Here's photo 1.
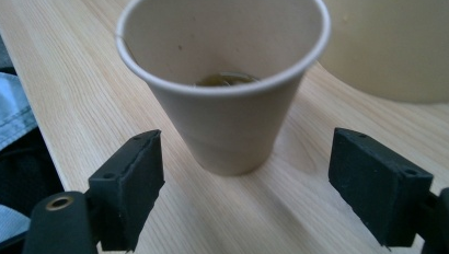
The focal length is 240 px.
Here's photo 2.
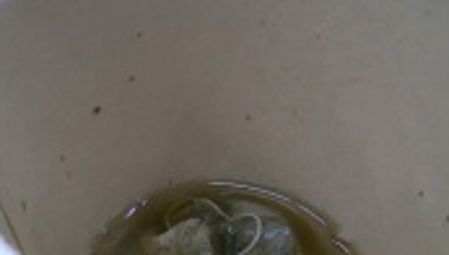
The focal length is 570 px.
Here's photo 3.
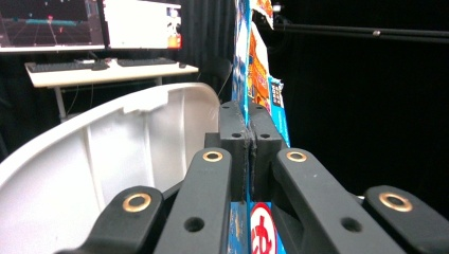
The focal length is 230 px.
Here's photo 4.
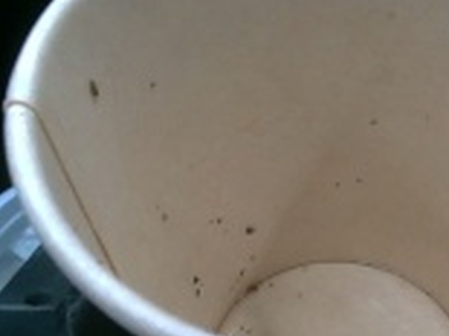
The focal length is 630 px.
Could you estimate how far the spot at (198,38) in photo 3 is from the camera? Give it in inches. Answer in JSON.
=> {"answer_in": 92.7}
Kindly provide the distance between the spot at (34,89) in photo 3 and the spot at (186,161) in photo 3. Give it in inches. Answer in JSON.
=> {"answer_in": 77.2}
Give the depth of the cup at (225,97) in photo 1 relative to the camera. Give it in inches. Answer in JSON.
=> {"answer_in": 2.6}
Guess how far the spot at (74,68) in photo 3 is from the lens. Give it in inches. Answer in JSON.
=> {"answer_in": 57.6}
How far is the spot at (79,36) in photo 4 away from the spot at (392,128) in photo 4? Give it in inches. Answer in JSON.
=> {"answer_in": 2.7}
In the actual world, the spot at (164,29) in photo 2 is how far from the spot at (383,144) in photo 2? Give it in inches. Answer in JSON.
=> {"answer_in": 1.7}
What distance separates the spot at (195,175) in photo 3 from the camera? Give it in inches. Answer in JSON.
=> {"answer_in": 2.7}
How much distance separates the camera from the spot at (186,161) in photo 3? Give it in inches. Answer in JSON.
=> {"answer_in": 6.6}
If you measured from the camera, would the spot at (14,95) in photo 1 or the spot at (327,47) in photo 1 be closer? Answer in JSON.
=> {"answer": "spot at (327,47) in photo 1"}
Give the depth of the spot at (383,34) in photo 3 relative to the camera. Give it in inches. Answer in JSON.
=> {"answer_in": 35.8}
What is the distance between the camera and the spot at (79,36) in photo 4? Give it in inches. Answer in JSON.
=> {"answer_in": 3.0}
